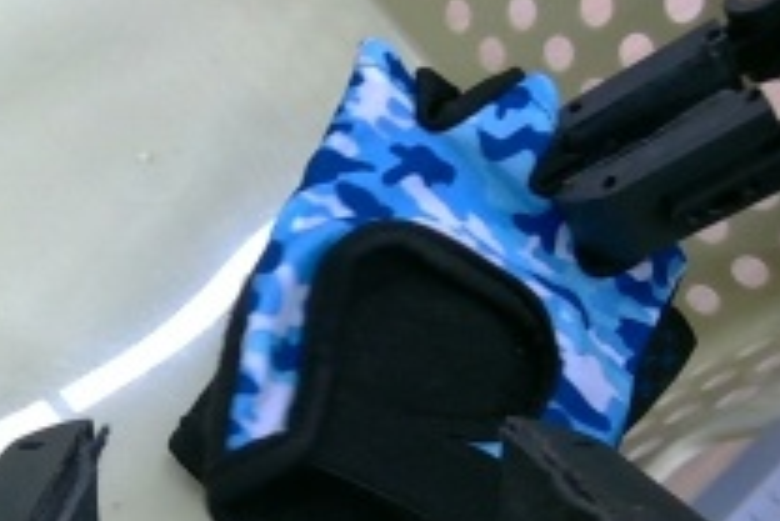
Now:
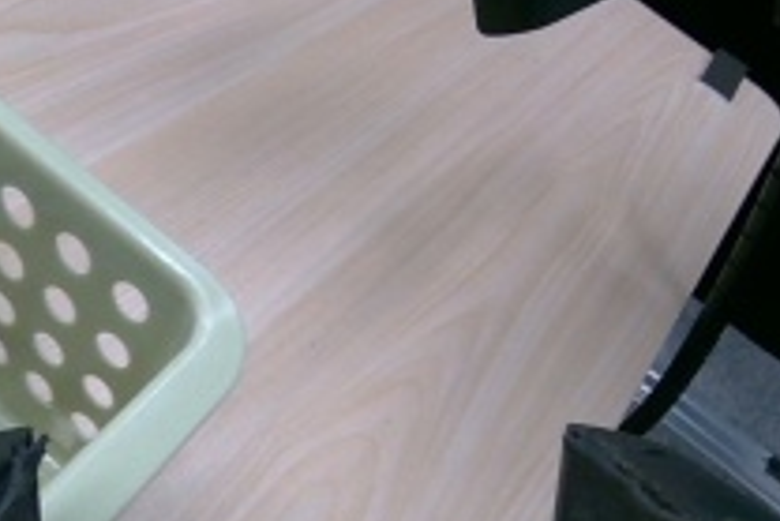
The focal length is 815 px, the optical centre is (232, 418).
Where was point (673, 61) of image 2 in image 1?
out of view
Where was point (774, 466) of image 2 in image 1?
out of view
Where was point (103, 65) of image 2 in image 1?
out of view
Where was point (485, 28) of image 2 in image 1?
out of view
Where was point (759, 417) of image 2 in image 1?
out of view
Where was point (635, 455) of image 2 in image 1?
on the gripper
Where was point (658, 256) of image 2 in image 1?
out of view
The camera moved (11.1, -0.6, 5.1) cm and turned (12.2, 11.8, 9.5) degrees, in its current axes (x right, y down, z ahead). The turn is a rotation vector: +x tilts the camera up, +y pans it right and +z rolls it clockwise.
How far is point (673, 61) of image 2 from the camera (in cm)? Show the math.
Match in image 1: out of view, so can't triangulate
Depth by eye ≈ 46.6 cm
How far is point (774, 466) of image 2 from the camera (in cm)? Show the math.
Match in image 1: out of view, so can't triangulate
Depth by eye ≈ 143.9 cm
